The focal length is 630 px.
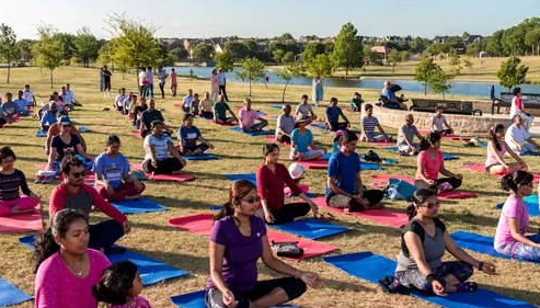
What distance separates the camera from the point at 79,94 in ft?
114

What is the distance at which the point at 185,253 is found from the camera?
25.2ft

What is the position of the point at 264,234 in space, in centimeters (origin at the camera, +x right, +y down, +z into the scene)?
(-5, 73, 568)

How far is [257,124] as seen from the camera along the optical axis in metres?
19.5

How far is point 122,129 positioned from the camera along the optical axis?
65.8 feet

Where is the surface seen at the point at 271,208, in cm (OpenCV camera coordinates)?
(2, 79, 908)

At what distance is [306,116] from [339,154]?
10336 mm

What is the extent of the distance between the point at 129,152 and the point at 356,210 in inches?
307

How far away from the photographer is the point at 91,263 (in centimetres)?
452

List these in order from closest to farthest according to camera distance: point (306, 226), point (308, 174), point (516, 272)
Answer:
1. point (516, 272)
2. point (306, 226)
3. point (308, 174)

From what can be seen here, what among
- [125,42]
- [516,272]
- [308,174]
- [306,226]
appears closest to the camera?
[516,272]

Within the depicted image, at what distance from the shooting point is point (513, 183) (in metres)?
7.23

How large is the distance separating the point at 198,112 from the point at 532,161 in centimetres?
1282

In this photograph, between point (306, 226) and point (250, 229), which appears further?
point (306, 226)

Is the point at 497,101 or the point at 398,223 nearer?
the point at 398,223

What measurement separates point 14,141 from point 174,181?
721 cm

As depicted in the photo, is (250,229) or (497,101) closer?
(250,229)

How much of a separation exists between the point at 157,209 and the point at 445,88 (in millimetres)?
22462

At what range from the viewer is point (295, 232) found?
8.69 metres

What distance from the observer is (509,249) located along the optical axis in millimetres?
7505

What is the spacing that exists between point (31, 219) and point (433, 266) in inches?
232

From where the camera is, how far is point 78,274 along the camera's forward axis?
4.44 m

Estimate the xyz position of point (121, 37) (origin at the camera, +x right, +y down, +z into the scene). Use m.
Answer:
(-8.78, -6.84, 37.44)
